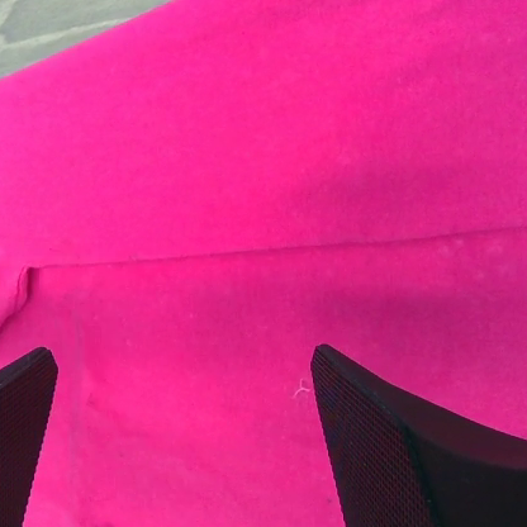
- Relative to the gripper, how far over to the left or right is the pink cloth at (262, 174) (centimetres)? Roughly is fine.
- Something like 4 centimetres right.
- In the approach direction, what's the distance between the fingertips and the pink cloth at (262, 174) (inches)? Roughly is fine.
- 5 inches forward.
